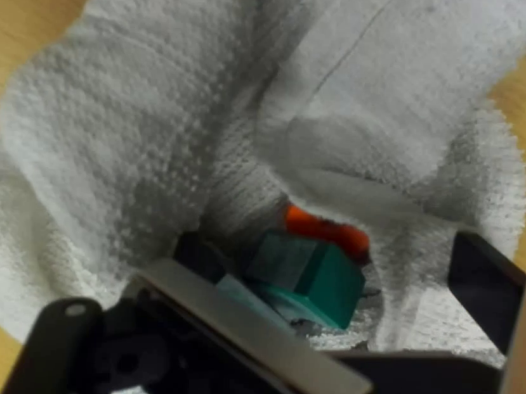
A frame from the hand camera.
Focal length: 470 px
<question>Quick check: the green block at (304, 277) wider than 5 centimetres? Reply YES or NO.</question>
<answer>NO.</answer>
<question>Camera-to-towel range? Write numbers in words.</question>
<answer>Sixteen centimetres.</answer>
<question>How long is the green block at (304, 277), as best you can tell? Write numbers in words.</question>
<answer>Four centimetres.</answer>
